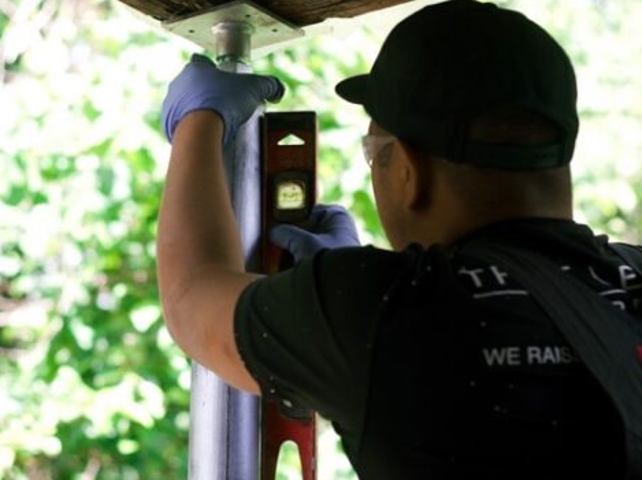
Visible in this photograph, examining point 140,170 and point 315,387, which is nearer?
point 315,387

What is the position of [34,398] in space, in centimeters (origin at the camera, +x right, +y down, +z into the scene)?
(-107, 60, 477)

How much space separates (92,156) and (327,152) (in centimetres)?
84

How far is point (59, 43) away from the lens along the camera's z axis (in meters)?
4.92

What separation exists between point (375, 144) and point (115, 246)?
3.32m

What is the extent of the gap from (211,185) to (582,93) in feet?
13.2

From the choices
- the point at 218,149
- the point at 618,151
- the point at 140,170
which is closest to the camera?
the point at 218,149

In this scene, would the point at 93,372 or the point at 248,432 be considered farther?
the point at 93,372

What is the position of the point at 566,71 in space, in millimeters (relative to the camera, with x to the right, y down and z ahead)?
(297, -204, 1555)

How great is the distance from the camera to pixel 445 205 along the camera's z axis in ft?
5.00

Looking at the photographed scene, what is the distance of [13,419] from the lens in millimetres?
4738

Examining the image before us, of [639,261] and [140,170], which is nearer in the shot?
[639,261]

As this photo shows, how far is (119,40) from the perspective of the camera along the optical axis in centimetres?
466

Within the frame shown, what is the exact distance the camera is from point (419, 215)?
156 cm

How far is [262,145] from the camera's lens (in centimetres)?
215

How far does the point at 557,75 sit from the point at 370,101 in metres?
0.24

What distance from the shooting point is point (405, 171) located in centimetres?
156

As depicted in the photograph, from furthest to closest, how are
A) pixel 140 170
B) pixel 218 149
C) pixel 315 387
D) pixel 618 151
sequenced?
pixel 618 151, pixel 140 170, pixel 218 149, pixel 315 387

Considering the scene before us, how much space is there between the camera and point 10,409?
472 cm

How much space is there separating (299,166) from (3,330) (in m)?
3.70

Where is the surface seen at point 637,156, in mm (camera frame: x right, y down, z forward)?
(1376, -364, 5599)

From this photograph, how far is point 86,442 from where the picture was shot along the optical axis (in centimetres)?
511

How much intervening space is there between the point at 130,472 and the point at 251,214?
350cm
